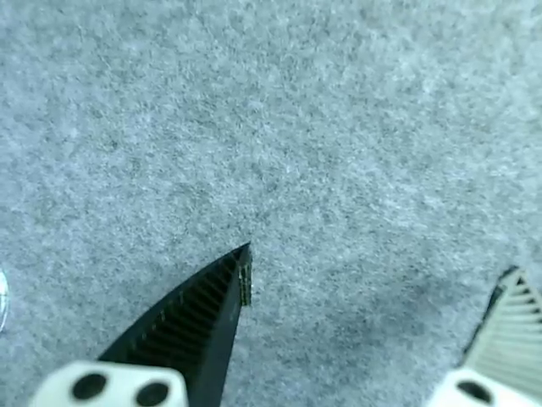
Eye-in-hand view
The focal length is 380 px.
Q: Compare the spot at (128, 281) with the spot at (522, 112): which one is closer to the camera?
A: The spot at (522, 112).
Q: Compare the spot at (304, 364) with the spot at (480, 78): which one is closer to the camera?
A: The spot at (480, 78).
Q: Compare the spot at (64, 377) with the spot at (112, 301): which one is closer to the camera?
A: The spot at (64, 377).
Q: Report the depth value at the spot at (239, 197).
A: 13.4 cm.
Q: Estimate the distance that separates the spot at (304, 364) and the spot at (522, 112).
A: 11.2 cm.
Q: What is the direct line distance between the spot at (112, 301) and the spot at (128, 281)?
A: 1.1 cm.
